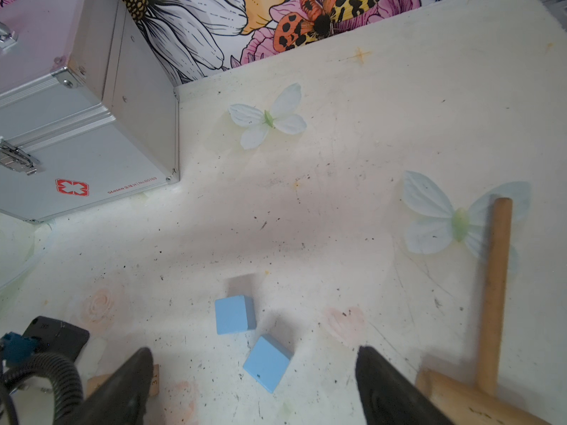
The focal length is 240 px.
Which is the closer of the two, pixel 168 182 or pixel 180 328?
pixel 180 328

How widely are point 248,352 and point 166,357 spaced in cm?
9.0

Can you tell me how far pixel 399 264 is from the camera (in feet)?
0.78

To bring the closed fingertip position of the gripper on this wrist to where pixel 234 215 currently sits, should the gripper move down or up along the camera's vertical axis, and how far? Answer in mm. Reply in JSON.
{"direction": "up", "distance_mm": 51}

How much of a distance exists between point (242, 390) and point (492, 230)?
10.31 inches

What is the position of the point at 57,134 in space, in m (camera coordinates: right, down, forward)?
(-0.218, -0.070, 0.208)

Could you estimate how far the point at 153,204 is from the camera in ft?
1.00

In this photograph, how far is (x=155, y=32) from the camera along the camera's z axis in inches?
13.13

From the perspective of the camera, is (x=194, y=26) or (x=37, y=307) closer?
(x=37, y=307)

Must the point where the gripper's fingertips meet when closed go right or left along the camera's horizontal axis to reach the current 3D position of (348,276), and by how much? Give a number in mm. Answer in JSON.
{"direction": "right", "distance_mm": 74}

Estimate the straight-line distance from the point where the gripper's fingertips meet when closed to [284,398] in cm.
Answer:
15.2

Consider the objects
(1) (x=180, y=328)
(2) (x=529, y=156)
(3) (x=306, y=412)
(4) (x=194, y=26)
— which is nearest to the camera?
(3) (x=306, y=412)

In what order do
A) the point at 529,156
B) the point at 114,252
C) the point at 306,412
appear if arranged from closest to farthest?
the point at 306,412
the point at 529,156
the point at 114,252

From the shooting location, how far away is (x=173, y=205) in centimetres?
30.0

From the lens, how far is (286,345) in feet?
0.73

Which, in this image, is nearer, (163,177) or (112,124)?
(112,124)

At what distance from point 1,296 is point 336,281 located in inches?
17.93

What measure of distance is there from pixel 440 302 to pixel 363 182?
0.13m

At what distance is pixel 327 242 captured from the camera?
0.26 m

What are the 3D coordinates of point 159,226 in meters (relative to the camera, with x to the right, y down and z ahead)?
(-0.161, 0.018, 0.291)

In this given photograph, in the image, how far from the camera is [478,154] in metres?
0.27

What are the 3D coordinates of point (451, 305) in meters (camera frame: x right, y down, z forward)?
(0.142, 0.075, 0.220)

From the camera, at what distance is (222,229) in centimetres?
27.7

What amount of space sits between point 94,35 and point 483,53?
417mm

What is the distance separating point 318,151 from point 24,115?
28.9 centimetres

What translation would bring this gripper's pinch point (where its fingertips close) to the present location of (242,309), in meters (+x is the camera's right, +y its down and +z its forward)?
(-0.026, 0.028, 0.119)

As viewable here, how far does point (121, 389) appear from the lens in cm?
6.4
